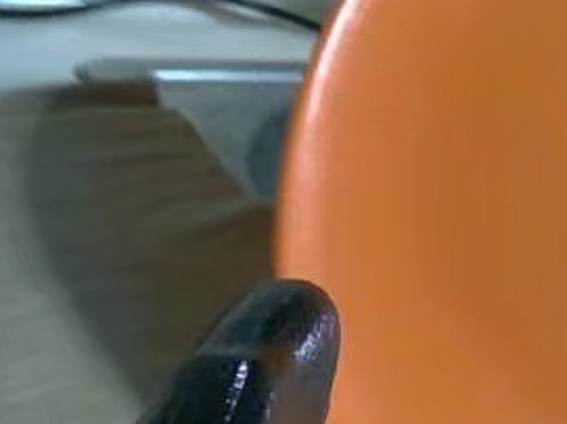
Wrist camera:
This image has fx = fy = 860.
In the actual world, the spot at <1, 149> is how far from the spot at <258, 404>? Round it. 26 cm
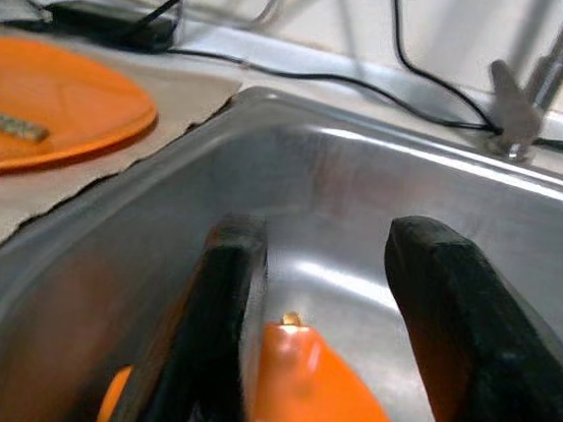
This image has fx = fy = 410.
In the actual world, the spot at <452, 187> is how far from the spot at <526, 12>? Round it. 18 cm
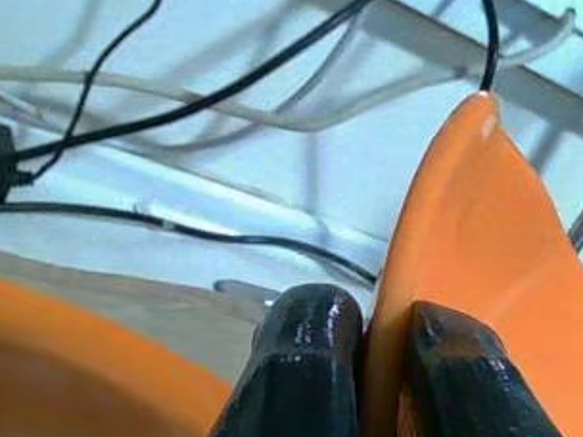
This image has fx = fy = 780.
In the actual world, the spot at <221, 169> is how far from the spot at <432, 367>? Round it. 48 cm
